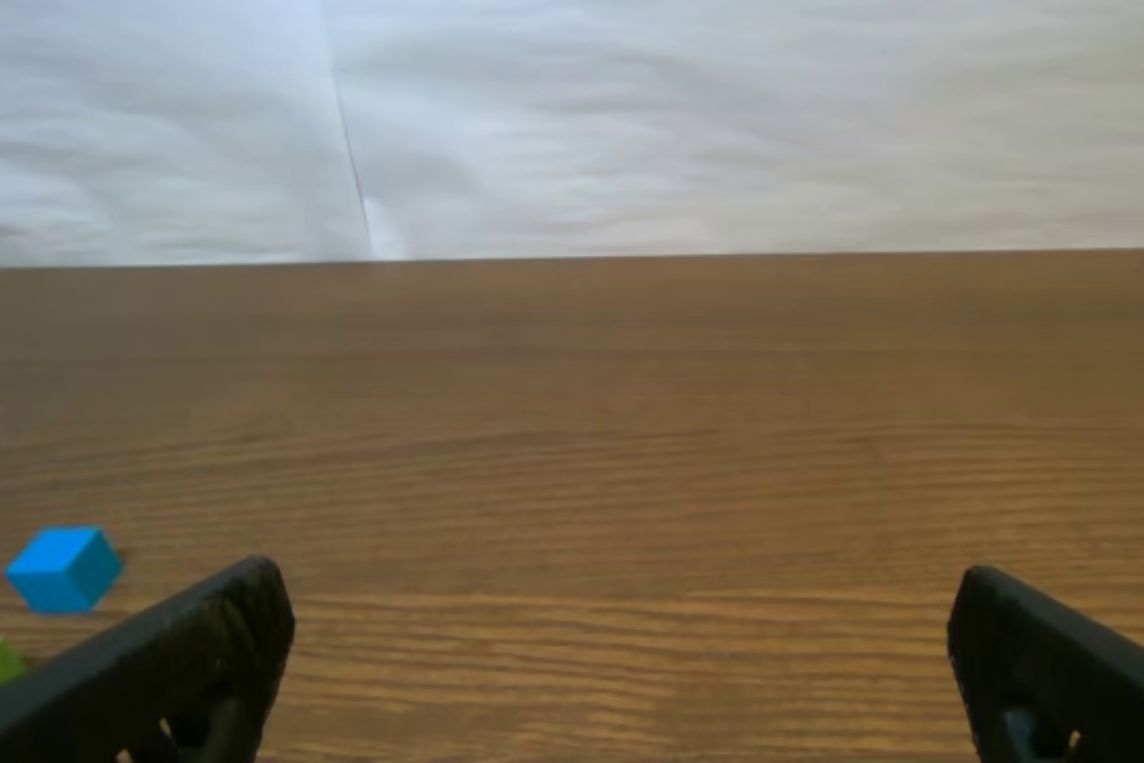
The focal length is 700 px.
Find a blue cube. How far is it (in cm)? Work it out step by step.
Pixel: (62, 571)
Opposite edges: (34, 538), (99, 602)
Size in the image = √((99 − 34)² + (602 − 538)²) = 91 px
Real size ≈ 4.1 cm
Depth = focal length × real size ÷ size in the image = 700 × 4.1 ÷ 91 = 31.5 cm
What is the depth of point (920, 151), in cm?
57.0
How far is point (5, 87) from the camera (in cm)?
55.9
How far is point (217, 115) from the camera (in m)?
0.57
